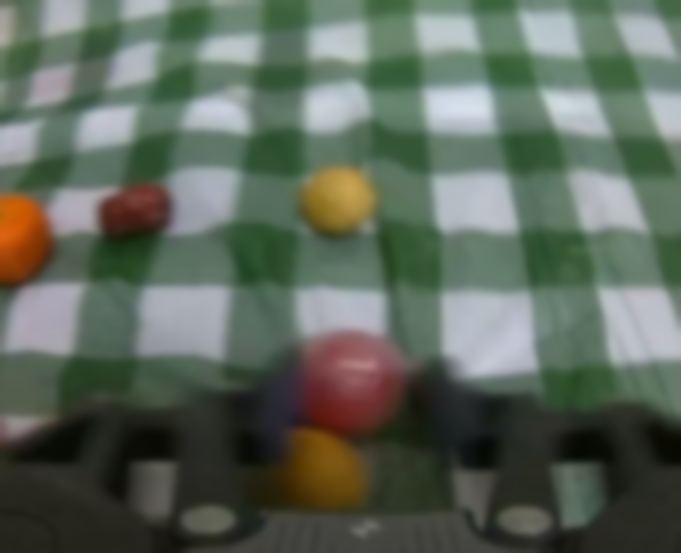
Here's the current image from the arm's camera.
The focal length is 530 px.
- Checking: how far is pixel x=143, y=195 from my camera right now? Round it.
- 8 inches.
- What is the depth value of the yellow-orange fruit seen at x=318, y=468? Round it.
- 5 inches.
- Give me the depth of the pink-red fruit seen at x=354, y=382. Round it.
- 6 inches.
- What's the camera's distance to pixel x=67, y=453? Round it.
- 3 inches.
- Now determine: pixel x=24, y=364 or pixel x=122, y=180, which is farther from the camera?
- Pixel x=122, y=180.
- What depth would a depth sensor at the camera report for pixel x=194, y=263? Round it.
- 8 inches.
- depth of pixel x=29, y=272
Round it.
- 7 inches.
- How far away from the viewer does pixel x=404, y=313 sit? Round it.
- 7 inches.
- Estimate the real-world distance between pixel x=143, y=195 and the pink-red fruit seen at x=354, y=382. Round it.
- 5 inches.
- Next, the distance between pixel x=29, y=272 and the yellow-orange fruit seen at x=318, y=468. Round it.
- 6 inches.
